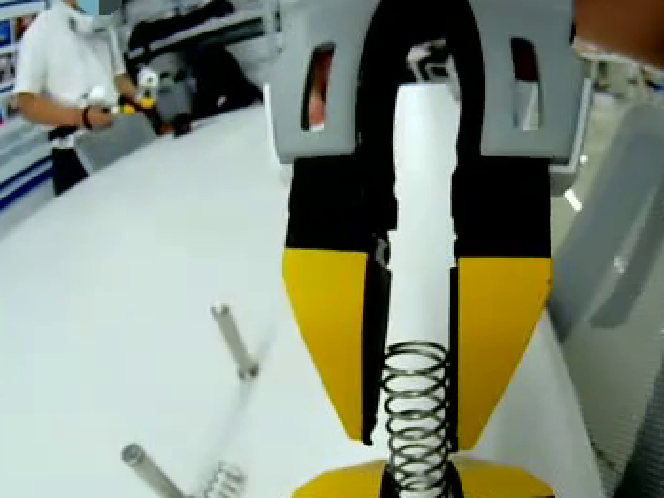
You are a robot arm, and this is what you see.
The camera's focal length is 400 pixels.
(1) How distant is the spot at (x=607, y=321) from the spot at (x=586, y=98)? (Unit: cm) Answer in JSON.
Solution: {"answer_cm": 19.6}
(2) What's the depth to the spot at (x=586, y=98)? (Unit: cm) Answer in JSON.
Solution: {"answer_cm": 7.7}
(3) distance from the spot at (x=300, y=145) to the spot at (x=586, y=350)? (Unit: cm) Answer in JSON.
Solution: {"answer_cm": 23.6}
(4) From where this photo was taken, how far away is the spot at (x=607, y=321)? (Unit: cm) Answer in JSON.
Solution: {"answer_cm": 21.1}
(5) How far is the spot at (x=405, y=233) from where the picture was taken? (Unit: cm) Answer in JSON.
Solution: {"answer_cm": 40.0}
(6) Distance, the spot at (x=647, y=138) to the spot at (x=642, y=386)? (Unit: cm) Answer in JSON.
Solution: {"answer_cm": 15.7}
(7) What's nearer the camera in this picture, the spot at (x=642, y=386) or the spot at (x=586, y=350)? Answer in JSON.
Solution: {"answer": "spot at (x=642, y=386)"}
